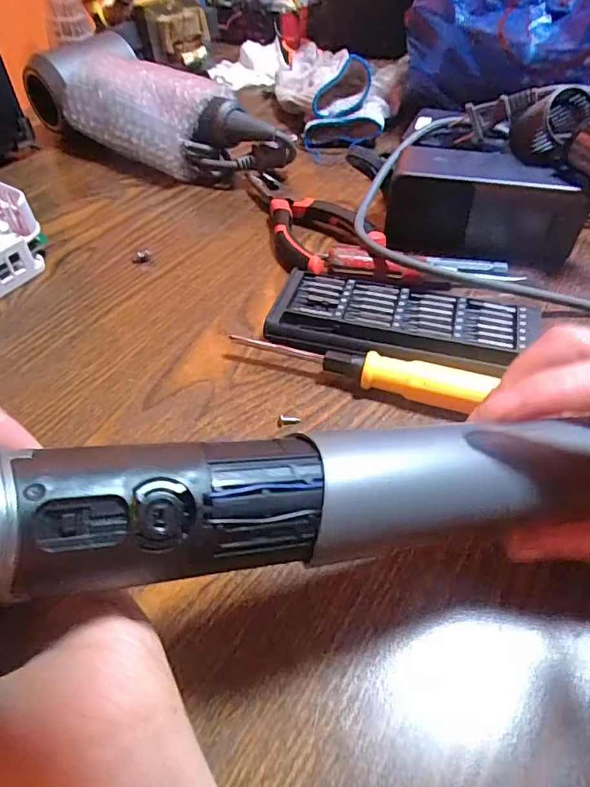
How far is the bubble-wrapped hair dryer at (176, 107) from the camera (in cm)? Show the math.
Opposite edges: (34, 54), (270, 172)
Actual size ≈ 24.2 cm
Apparent size = sqrt((270 - 34)^2 + (172 - 54)^2) = 264 px
Focal length ≈ 510 px
Depth = focal length * actual size / apparent size = 510 * 24.2 / 264 = 46.8 cm
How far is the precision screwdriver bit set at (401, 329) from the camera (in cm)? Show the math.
Opposite edges: (270, 308), (533, 340)
Actual size ≈ 15.9 cm
Apparent size = sqrt((533 - 270)^2 + (340 - 308)^2) = 265 px
Depth = focal length * actual size / apparent size = 510 * 15.9 / 265 = 30.6 cm
